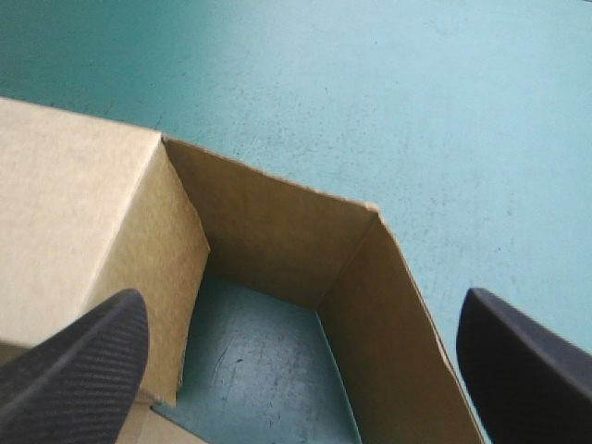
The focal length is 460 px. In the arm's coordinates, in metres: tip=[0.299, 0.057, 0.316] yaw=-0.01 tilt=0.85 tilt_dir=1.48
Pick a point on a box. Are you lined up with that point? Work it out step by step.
Box: pixel (311, 249)
Spot straight below the gripper: (261, 396)
Offset right in the image ≈ 0.020 m
Offset up in the image ≈ 0.069 m
Image right, in the arm's axes = (cos(yaw), sin(yaw)) = (cos(-0.01), sin(-0.01)) = (1.000, -0.010)
Image up, in the arm's axes = (-sin(yaw), cos(yaw)) = (0.010, 1.000)
Move = offset right × image right + offset up × image up = 0.020 × (1.000, -0.010) + 0.069 × (0.010, 1.000) = (0.021, 0.069) m
New position = tip + move = (0.299, 0.057) + (0.021, 0.069) = (0.320, 0.126) m
Distance to move = √(0.021² + 0.069²) = 0.072 m
Lined up (within 0.02 m)? 0.072 ≥ 0.02, so no
